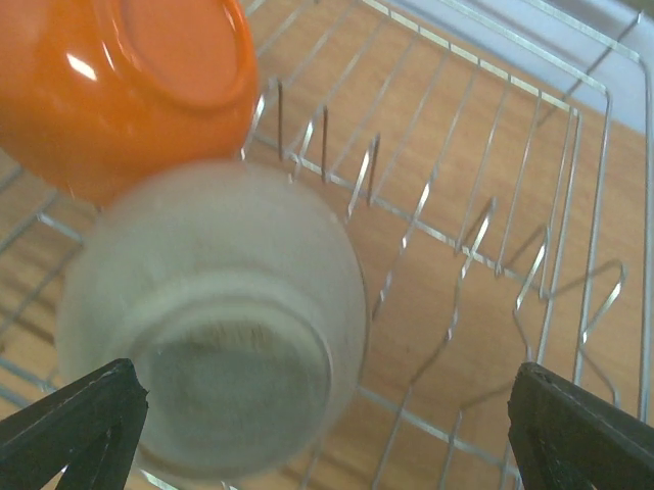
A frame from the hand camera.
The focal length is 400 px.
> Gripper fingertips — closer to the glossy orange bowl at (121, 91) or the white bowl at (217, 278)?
The white bowl.
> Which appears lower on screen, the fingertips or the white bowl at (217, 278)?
The fingertips.
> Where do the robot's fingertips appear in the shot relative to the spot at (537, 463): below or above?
Above.
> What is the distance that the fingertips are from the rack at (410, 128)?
About 27.0 cm.
